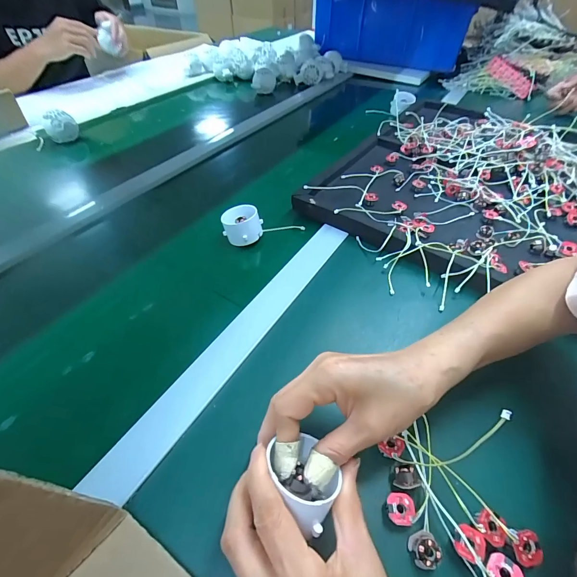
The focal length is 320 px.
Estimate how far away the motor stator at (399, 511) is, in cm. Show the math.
Edge pixels: (400, 492), (400, 526)
Real size ≈ 2.5 cm
Apparent size = 526 - 492 = 34 px
Depth = focal length · real size / apparent size = 320 · 2.5 / 34 = 23.5 cm
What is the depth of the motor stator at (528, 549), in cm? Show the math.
Edge pixels: (528, 529), (528, 568)
Real size ≈ 2.6 cm
Apparent size = 568 - 529 = 39 px
Depth = focal length · real size / apparent size = 320 · 2.6 / 39 = 21.3 cm
